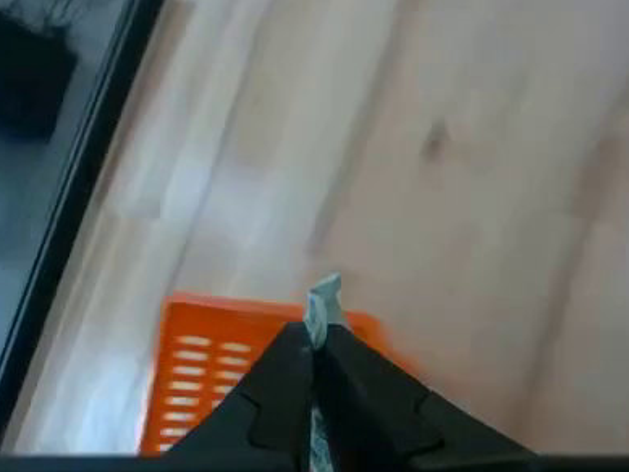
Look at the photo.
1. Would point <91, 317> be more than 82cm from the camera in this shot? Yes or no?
no
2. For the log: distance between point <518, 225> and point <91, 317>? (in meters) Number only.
0.291
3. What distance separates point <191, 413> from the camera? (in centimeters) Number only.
23.6
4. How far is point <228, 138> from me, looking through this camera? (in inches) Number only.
12.8
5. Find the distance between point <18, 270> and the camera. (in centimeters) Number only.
218.8
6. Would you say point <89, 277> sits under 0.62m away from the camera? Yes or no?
yes
